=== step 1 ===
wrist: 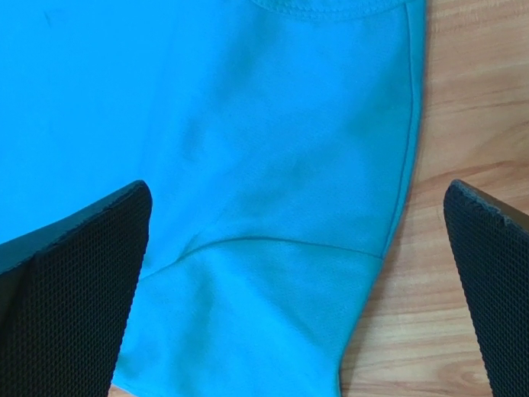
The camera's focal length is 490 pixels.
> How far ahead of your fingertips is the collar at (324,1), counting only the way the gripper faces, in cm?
11.8 cm
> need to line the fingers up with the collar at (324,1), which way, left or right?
Right
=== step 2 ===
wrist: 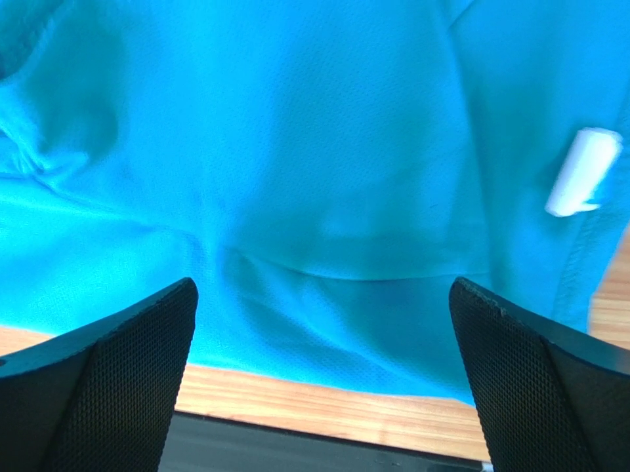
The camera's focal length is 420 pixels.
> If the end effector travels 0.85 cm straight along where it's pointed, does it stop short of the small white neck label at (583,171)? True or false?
True
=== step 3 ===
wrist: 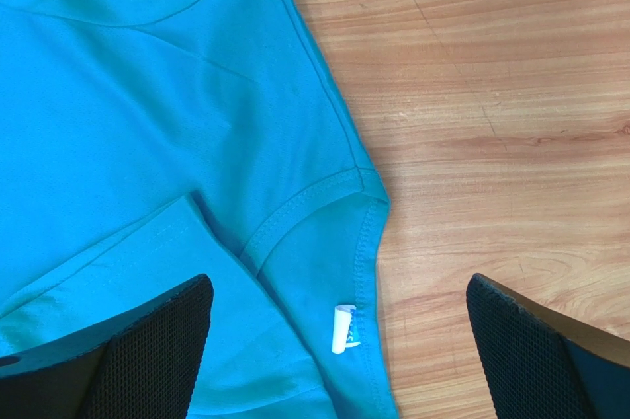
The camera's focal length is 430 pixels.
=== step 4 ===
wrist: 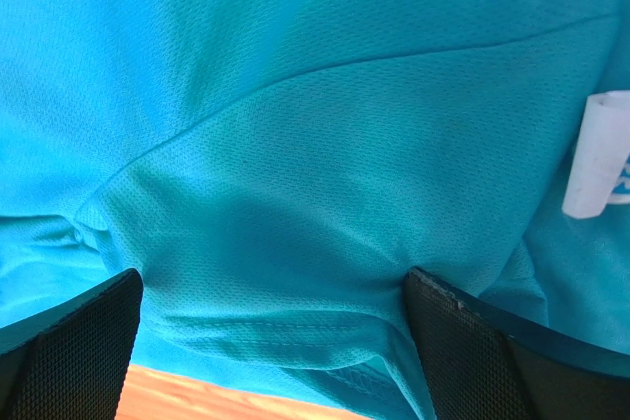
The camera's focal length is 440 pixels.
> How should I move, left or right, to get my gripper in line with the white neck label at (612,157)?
Right
